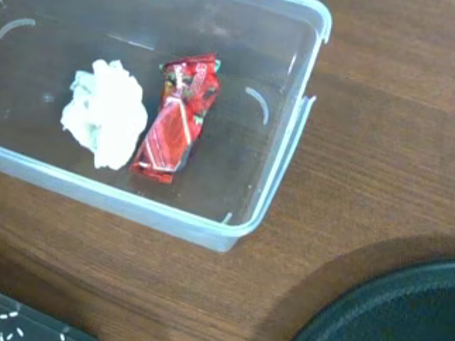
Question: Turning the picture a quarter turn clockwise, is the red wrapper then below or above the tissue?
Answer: below

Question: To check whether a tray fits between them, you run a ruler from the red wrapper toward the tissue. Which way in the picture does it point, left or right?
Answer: left

